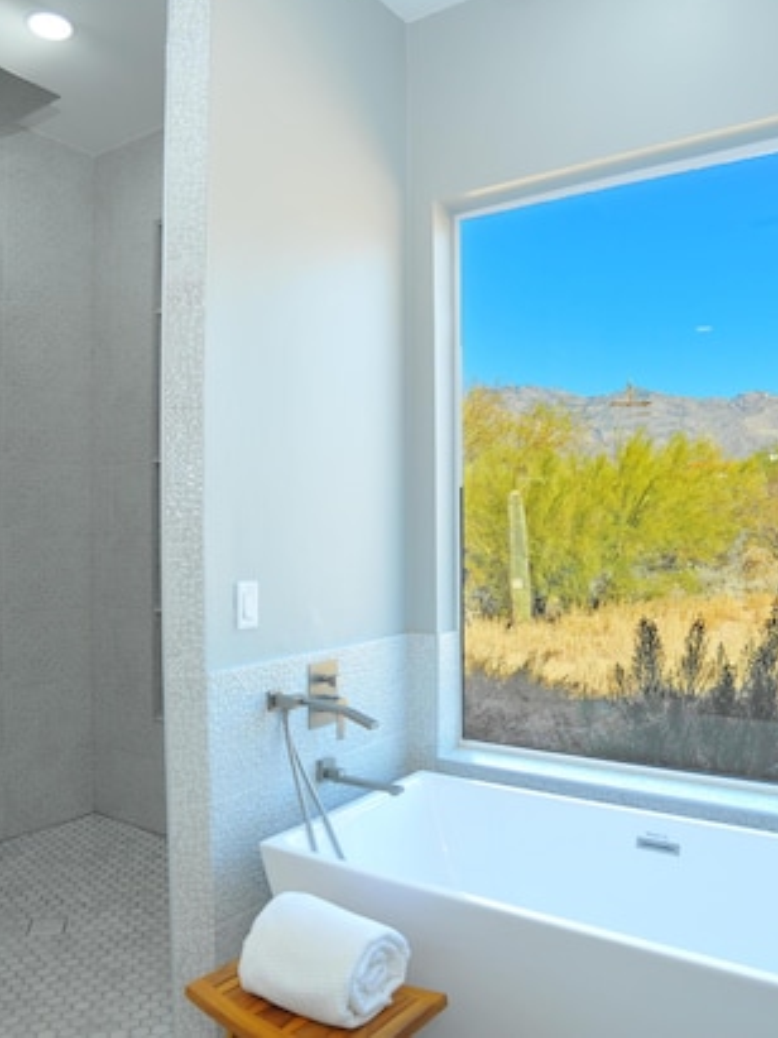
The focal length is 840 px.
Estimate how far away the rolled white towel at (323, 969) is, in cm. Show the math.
Endpoints: (252, 922), (403, 985)
True size ≈ 33.2 cm
Size in the image = √((403 − 252)² + (985 − 922)²) = 164 px
Distance = focal length × true size / size in the image = 840 × 33.2 / 164 = 170.0 cm
